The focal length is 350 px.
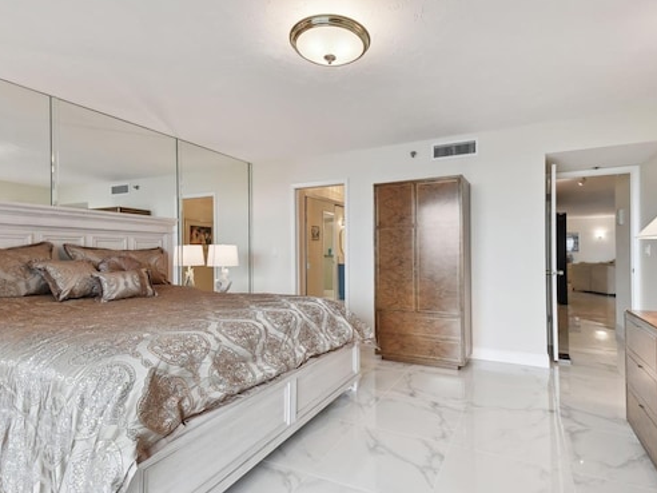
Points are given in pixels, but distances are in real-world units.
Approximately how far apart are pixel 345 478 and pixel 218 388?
856mm

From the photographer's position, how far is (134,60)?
2.55 metres

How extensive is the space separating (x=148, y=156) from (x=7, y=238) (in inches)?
64.6

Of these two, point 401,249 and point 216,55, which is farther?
point 401,249

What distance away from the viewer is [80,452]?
3.87 ft

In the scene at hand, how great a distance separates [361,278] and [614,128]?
3001mm

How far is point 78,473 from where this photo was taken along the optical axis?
1167mm

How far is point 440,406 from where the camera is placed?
261cm

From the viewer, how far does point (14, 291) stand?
8.23 feet

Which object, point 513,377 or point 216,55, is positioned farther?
point 513,377

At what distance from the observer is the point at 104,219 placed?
3444 mm

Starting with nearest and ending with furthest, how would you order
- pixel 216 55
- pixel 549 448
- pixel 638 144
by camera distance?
pixel 549 448 → pixel 216 55 → pixel 638 144

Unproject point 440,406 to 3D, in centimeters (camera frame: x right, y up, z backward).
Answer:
(85, -122, -261)

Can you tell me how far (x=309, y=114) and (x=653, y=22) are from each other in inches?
98.8

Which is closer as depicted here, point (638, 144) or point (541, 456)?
point (541, 456)

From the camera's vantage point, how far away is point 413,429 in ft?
7.49

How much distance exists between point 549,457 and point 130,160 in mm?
4442

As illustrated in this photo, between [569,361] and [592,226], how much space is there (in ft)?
31.1

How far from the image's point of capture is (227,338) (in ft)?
5.68

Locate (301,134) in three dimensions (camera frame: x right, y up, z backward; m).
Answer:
(-0.29, 1.24, -3.99)

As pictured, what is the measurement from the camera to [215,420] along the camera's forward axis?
1581mm

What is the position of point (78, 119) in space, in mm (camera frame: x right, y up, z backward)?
(-2233, 1134, -3363)

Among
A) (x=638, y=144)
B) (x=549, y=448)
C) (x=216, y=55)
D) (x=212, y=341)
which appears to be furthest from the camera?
(x=638, y=144)
